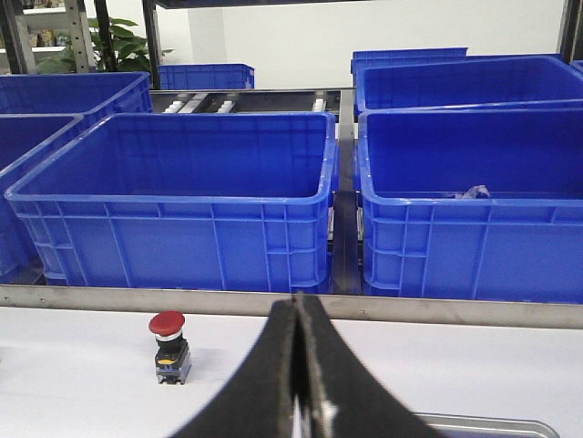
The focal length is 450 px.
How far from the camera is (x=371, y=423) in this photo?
0.208ft

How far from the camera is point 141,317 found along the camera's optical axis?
0.63 m

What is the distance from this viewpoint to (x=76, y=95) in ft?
3.75

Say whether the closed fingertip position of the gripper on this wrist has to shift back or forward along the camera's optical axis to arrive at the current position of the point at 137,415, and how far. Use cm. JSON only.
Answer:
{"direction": "forward", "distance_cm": 35.4}

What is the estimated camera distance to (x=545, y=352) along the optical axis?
1.743ft

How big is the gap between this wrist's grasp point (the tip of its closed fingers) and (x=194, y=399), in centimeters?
42.2

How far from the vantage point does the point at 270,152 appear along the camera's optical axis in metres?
0.83

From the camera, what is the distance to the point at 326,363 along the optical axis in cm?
8.1

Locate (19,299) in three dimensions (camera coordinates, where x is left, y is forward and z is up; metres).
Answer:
(0.395, 0.664, -0.134)

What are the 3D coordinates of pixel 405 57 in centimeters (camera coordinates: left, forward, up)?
(-42.5, 163.9, 54.6)

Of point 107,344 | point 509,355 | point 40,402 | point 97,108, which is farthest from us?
point 97,108

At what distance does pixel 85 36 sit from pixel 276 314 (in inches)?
70.80

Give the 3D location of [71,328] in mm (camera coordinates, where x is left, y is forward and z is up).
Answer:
(294, 613, -161)

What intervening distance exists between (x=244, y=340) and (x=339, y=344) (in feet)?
1.66

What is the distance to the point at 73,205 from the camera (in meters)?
0.57

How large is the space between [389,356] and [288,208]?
21.2 centimetres

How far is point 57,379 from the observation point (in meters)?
0.52

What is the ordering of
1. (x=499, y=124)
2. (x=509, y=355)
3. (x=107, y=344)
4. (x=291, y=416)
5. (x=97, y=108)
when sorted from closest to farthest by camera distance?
(x=291, y=416) → (x=509, y=355) → (x=107, y=344) → (x=499, y=124) → (x=97, y=108)

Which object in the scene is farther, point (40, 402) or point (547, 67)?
point (547, 67)

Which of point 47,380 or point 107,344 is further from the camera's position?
point 107,344

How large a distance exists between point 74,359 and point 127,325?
78mm

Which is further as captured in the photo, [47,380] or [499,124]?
[499,124]

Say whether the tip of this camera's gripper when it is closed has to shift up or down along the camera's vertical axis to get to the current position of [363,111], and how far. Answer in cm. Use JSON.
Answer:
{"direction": "up", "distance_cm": 20.1}

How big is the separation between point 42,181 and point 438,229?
544 mm

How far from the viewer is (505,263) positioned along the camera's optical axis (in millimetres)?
547

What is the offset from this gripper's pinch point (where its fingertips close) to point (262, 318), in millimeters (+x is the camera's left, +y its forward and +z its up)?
(39, 497, -117)

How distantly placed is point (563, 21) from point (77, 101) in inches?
74.75
